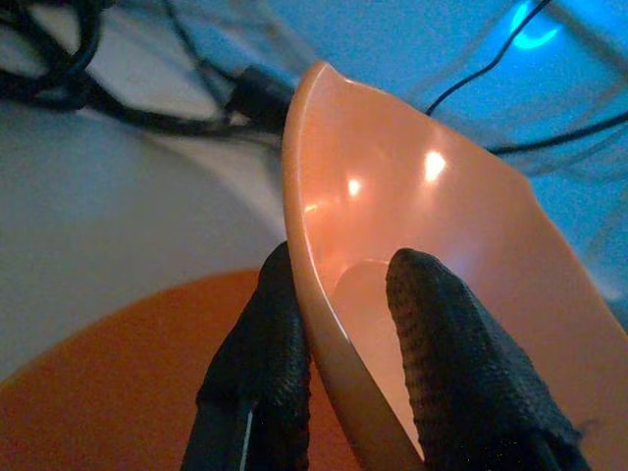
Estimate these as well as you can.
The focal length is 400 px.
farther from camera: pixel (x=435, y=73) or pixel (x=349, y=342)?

Pixel (x=435, y=73).

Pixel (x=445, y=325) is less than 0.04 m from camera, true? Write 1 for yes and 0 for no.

0

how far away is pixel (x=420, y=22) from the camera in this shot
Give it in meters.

0.351 m.

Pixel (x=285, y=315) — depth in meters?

0.068 m.

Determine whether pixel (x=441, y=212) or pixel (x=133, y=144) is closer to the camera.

Pixel (x=441, y=212).

